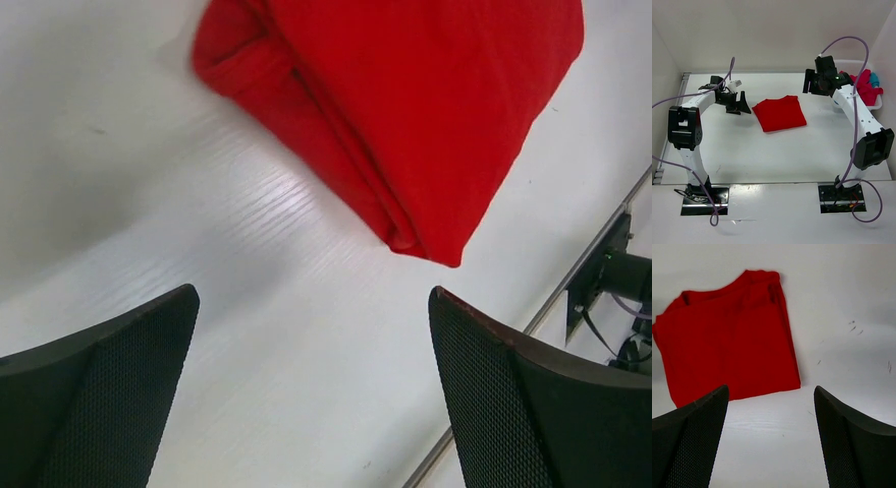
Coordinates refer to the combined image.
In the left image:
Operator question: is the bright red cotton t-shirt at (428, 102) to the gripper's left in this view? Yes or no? no
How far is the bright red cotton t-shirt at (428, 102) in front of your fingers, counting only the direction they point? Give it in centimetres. The bright red cotton t-shirt at (428, 102) is 11.1 centimetres ahead.
